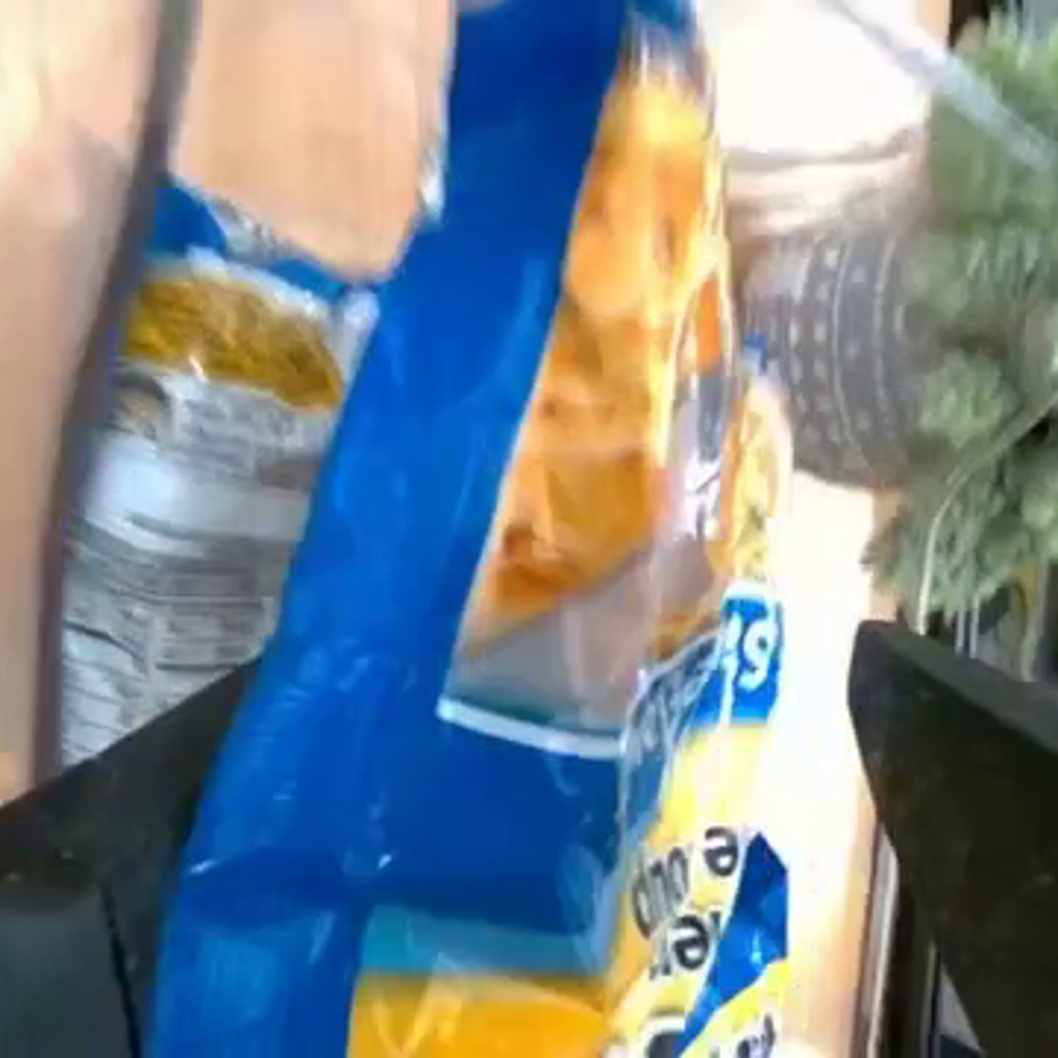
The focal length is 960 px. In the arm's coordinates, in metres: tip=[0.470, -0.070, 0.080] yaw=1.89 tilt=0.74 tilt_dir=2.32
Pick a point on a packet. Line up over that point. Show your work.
Packet: pixel (245, 324)
Going straight down, the gripper lands at: (233, 604)
Gap right in the picture ≈ -0.004 m
Gap up in the picture ≈ 0.050 m
Picture right, in the arm's axes = (cos(yaw), sin(yaw)) = (cos(1.89), sin(1.89)) = (-0.314, 0.949)
Picture up, in the arm's axes = (-sin(yaw), cos(yaw)) = (-0.949, -0.314)
Move = gap right × picture right + gap up × picture up = -0.004 × (-0.314, 0.949) + 0.050 × (-0.949, -0.314) = (-0.046, -0.019) m
Target = tip + move = (0.470, -0.070) + (-0.046, -0.019) = (0.424, -0.089) m
Length of the move = √((-0.046)² + (-0.019)²) = 0.050 m
Lined up to begin with (within 0.02 m)? 0.050 ≥ 0.02, so no
